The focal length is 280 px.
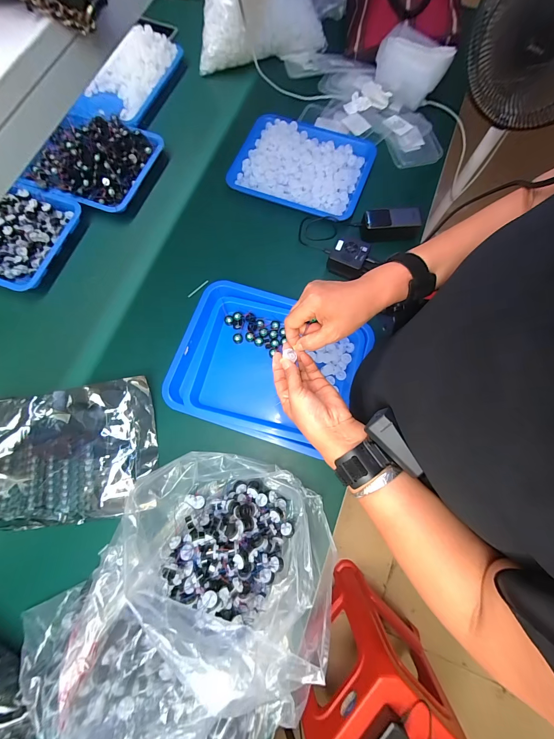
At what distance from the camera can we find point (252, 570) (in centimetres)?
45.2

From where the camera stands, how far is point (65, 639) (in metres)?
0.439

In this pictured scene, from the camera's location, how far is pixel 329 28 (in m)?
0.799

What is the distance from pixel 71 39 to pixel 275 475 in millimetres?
583

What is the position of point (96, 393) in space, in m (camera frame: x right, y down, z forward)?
(-0.363, 0.050, 0.568)

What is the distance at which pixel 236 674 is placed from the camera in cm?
33.8

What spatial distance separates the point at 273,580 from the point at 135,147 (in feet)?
3.245

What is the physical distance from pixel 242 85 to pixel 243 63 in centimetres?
6.1

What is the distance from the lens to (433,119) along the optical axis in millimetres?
759

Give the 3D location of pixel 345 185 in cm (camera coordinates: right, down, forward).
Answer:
(17.2, -46.0, 71.0)

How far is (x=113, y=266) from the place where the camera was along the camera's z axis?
2.380ft

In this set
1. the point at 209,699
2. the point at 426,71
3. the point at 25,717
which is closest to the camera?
the point at 209,699

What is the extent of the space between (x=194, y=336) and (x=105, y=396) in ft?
0.701

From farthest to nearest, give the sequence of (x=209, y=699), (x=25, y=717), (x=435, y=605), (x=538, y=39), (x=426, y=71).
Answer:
(x=426, y=71) > (x=538, y=39) > (x=25, y=717) > (x=209, y=699) > (x=435, y=605)

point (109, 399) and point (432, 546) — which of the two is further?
point (109, 399)

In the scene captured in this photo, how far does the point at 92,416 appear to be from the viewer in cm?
56.6

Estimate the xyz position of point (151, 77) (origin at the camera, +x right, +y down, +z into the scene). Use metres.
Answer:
(-0.329, -0.765, 0.747)

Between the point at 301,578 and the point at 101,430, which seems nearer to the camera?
the point at 301,578

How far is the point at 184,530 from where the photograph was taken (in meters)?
0.497

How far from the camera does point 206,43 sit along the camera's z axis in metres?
0.729

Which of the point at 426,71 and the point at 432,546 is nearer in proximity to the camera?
the point at 432,546

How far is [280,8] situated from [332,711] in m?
1.749

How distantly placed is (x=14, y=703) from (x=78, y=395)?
1.557ft
